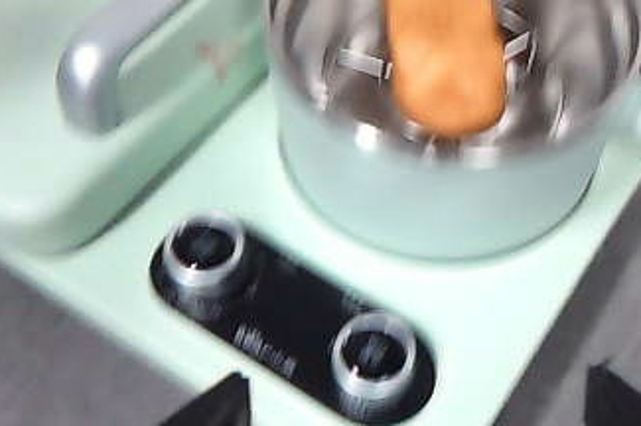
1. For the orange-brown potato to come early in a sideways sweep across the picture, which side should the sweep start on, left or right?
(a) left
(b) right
(b) right
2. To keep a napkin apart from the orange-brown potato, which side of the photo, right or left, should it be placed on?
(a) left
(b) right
(a) left
